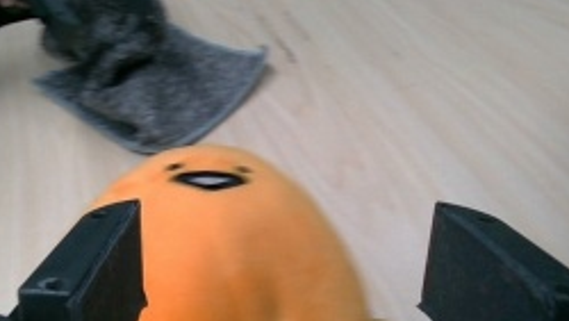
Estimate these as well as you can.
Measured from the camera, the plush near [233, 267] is 0.149 meters away.
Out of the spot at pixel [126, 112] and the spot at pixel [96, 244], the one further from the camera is the spot at pixel [126, 112].
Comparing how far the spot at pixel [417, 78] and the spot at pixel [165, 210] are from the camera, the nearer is the spot at pixel [165, 210].
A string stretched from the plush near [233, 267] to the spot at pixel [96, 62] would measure 0.287 meters.
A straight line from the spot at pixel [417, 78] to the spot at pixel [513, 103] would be 0.070 meters long.
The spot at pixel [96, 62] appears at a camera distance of 0.380 meters.
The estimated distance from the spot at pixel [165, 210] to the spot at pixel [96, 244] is 0.086 meters.
